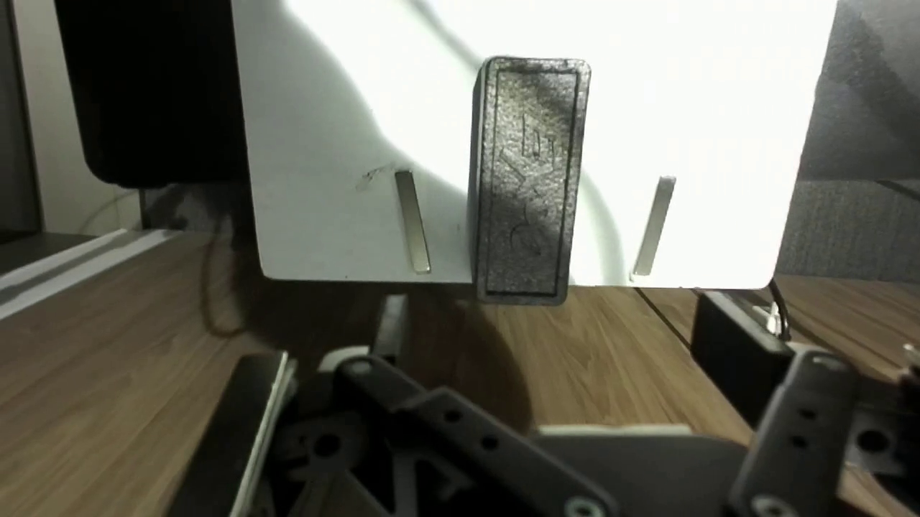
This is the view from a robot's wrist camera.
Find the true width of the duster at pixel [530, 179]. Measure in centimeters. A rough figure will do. About 6 centimeters
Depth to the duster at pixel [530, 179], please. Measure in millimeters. About 273 millimeters
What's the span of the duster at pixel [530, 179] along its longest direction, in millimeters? About 127 millimeters
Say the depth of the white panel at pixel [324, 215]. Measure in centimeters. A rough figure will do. About 31 centimeters
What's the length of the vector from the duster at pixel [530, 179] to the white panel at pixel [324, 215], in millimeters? About 122 millimeters
